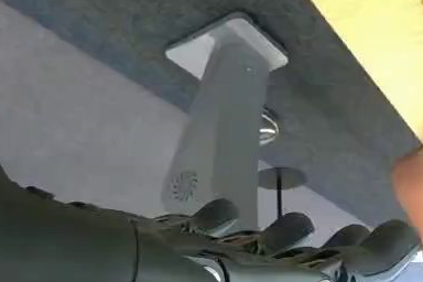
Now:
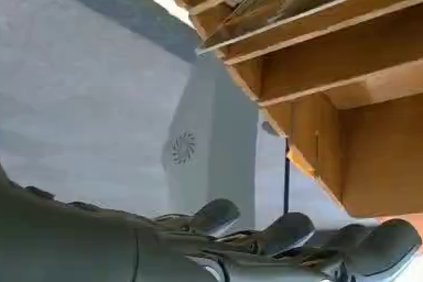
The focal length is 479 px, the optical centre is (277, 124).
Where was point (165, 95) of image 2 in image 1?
[156, 146]
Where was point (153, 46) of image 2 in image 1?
[147, 93]
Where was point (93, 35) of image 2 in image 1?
[86, 83]
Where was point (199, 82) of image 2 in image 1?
[200, 118]
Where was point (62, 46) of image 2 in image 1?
[53, 95]
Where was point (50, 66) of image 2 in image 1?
[39, 118]
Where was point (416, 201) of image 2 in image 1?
out of view
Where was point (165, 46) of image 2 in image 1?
[160, 93]
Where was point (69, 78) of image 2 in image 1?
[58, 131]
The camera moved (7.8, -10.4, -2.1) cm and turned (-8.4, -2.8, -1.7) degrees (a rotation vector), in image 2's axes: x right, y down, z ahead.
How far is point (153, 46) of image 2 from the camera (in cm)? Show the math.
In image 1: (147, 93)
Lens distortion: small
With the camera's turn undone = (147, 93) rotated by (8.4, 2.8, 1.7) degrees = (171, 19)
Disparity in y = 19 - 46 = -27 px
Pixels from centre = 19 - 124 = -105 px
Depth = (focal length · move down - pixels from centre · move ahead) / disparity = (479 · (-10.4) - (-105) · (-2.1)) / (-27) = (-4981.6 - 220.5) / (-27) = -5202.1 / (-27) = 192.7 cm
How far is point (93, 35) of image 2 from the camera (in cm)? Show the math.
In image 1: (86, 83)
Lens distortion: small
With the camera's turn undone = (86, 83) rotated by (8.4, 2.8, 1.7) degrees = (111, 7)
Disparity in y = 7 - 35 = -28 px
Pixels from centre = 7 - 124 = -117 px
Depth = (focal length · move down - pixels from centre · move ahead) / disparity = (479 · (-10.4) - (-117) · (-2.1)) / (-28) = (-4981.6 - 245.7) / (-28) = -5227.3 / (-28) = 186.7 cm
